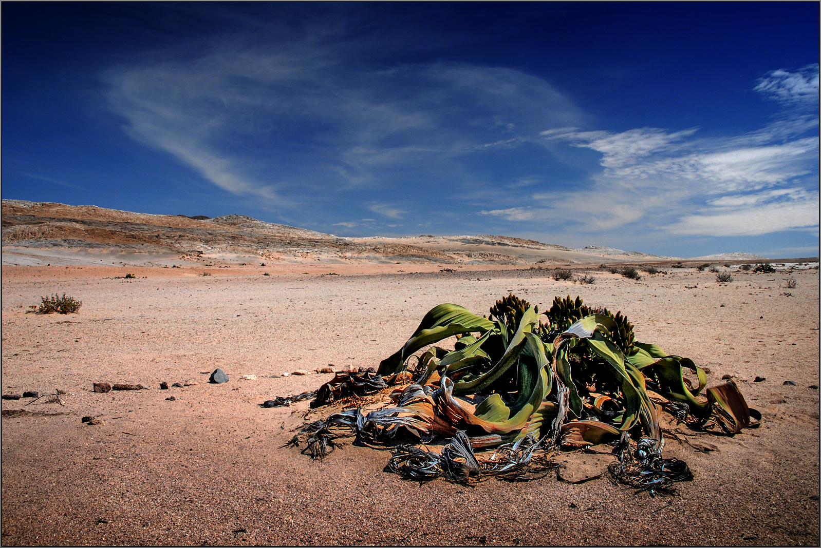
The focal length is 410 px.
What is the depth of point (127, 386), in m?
4.320
